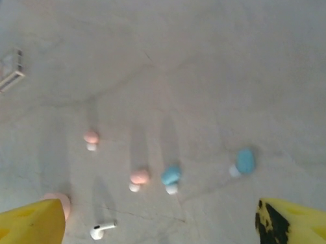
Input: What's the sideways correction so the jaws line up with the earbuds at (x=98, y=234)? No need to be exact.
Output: Estimate: 7 centimeters to the left.
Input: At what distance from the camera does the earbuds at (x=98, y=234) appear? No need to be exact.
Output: 28 centimeters, roughly.
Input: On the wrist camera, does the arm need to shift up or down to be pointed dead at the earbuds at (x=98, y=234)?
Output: It's down.
